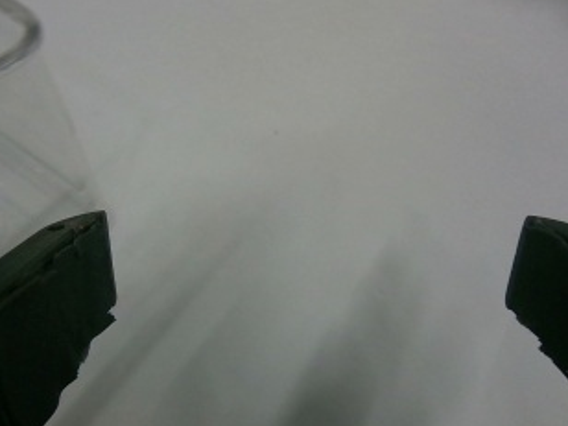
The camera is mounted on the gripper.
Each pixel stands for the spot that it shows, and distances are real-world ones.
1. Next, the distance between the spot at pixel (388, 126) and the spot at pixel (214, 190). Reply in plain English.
The distance from the spot at pixel (388, 126) to the spot at pixel (214, 190) is 3.6 inches.
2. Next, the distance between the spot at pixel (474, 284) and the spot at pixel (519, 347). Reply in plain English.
The distance from the spot at pixel (474, 284) to the spot at pixel (519, 347) is 1.0 inches.
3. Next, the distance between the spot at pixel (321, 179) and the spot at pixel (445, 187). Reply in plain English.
The distance from the spot at pixel (321, 179) to the spot at pixel (445, 187) is 2.2 inches.
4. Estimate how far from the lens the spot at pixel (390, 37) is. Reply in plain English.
The spot at pixel (390, 37) lies at roughly 9.1 inches from the camera.
